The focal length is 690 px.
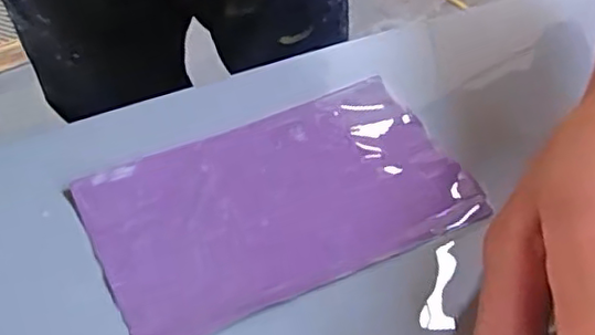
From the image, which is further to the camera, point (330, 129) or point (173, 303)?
point (330, 129)

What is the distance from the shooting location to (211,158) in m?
0.274

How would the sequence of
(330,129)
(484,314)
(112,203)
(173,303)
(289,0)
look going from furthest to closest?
1. (289,0)
2. (330,129)
3. (112,203)
4. (173,303)
5. (484,314)

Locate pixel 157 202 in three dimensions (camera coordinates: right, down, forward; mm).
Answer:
(-53, 13, 260)

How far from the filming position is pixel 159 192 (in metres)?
0.262

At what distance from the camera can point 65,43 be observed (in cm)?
68.7

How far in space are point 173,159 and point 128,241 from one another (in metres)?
0.040

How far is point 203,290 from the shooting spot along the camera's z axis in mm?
235

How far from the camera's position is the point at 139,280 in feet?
0.776

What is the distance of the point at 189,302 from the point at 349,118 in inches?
4.27

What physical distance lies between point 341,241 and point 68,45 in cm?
52.2

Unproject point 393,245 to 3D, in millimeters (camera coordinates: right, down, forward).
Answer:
(35, 28, 254)

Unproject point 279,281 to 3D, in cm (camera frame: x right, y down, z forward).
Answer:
(-0.6, 3.9, 23.8)

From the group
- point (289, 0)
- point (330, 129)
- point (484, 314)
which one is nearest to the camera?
point (484, 314)

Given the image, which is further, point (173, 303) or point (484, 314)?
point (173, 303)

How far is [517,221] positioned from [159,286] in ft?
0.389

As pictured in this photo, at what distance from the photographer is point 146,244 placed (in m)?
0.248

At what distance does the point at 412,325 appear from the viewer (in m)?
0.232

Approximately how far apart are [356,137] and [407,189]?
0.105 ft

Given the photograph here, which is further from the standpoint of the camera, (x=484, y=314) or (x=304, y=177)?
(x=304, y=177)

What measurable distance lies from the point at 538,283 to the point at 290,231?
8.8 centimetres

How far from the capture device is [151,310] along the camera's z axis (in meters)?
0.229

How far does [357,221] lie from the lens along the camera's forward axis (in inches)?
10.24
